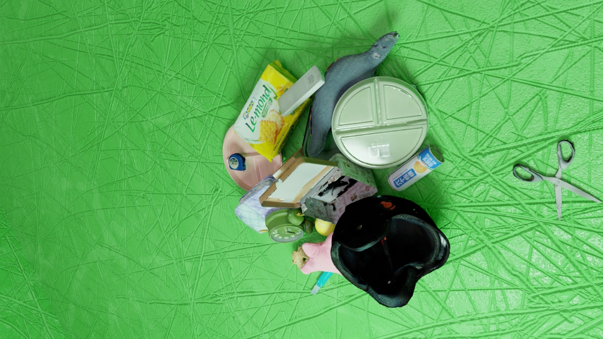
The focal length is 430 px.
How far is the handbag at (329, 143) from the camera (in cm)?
114.7
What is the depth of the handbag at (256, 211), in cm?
128.2
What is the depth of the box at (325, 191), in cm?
107.8
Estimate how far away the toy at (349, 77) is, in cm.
106.0
